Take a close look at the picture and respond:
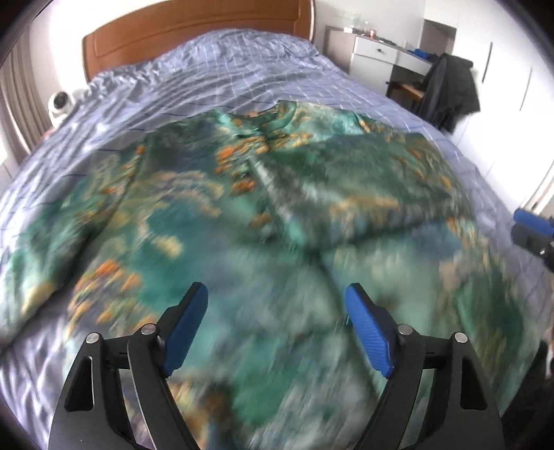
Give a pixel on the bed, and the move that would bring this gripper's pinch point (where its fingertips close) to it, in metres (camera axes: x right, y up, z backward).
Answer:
(242,69), offset (-0.133, 0.694, -0.561)

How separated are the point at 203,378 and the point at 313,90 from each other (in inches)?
26.16

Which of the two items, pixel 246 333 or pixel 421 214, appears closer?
pixel 246 333

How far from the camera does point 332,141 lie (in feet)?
0.871

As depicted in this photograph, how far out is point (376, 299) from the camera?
0.494 ft

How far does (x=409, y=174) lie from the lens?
237 mm

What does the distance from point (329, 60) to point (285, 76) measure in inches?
19.37

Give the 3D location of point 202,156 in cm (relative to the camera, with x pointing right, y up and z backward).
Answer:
(-9.7, 9.9, -26.3)

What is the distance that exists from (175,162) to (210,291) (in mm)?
184

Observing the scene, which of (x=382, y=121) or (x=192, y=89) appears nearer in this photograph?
(x=382, y=121)

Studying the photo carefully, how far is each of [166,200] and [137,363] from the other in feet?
0.635

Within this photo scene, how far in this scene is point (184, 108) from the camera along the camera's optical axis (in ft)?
1.308

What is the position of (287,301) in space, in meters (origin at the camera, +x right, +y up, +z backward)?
(0.009, -0.053, -0.152)

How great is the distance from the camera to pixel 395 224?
199 millimetres

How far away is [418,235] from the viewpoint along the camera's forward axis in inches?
7.69

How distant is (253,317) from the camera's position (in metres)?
0.144

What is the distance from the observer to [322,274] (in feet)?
0.547

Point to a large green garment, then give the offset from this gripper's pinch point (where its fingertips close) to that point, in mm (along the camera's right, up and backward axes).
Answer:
[263, 214], offset (-11, 50, -77)
